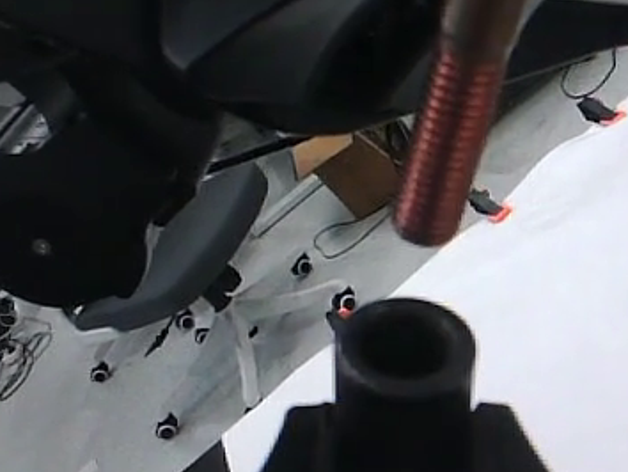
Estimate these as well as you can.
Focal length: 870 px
| lens-to-surface at x=87, y=245 distance | 0.24 metres |
| sensor-to-sleeve at x=403, y=346 distance | 0.11 metres |
| the surface at x=20, y=332 camera depth | 4.23 metres |
